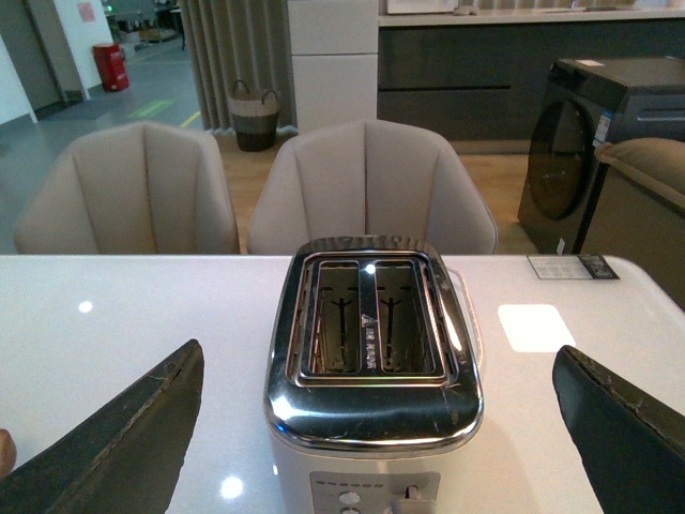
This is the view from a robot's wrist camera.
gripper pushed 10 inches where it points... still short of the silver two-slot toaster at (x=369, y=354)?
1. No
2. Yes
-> 1
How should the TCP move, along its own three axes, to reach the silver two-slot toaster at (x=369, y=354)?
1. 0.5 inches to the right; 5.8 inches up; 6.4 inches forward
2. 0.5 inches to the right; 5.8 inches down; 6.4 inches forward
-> 2
